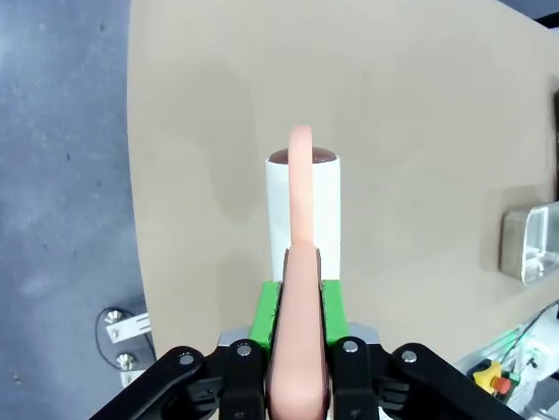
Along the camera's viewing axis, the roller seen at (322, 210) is 19 cm out.
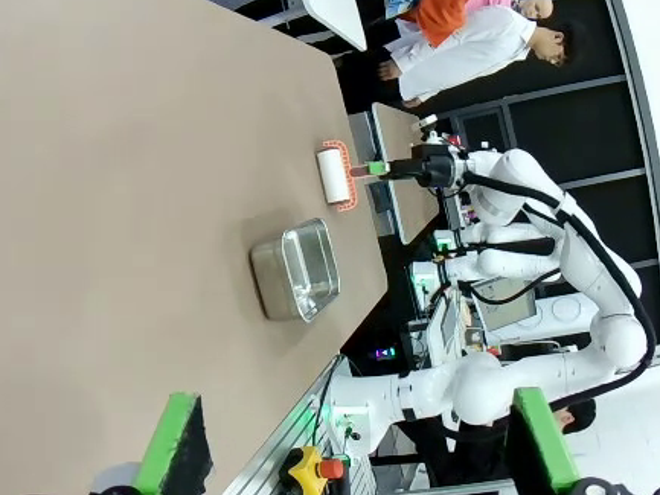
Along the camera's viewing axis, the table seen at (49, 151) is 43 cm out.
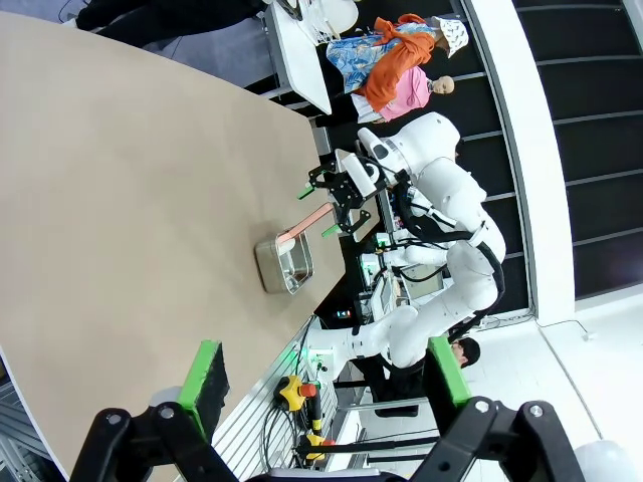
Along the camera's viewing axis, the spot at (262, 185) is 82 cm out.
